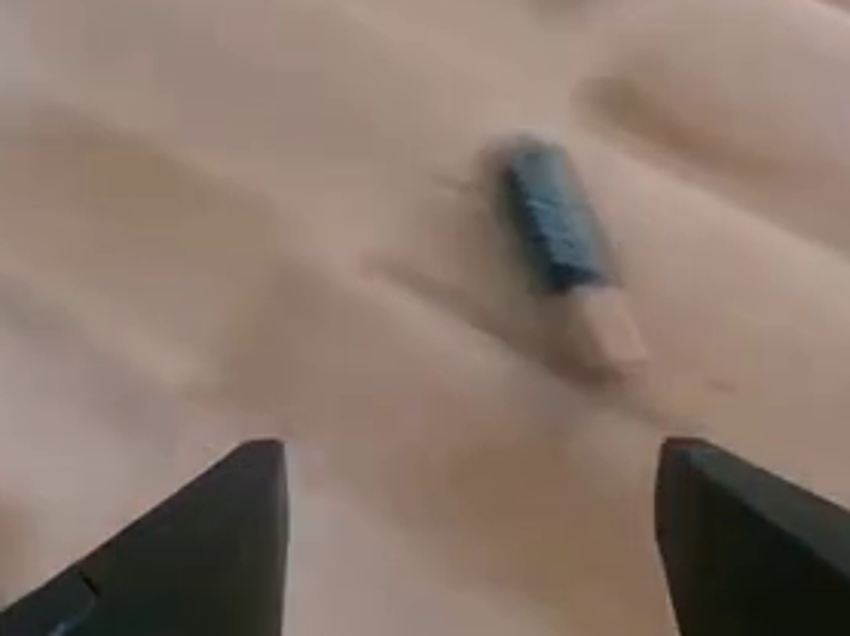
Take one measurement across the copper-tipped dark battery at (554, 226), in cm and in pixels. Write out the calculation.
Actual size ~ 5.1 cm
Edges: (517, 141), (620, 372)
Size in the image = sqrt((620 - 517)**2 + (372 - 141)**2) = 253 px
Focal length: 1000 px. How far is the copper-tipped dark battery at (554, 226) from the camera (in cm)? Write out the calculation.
Depth = focal length * actual size / size in the image = 1000 * 5.1 / 253 = 20.2 cm
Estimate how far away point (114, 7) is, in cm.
23.8
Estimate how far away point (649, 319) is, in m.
0.199
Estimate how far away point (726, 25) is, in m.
0.201
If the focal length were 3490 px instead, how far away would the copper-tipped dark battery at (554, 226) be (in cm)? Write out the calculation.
Depth = focal length * actual size / size in the image = 3490 * 5.1 / 253 = 70.4 cm
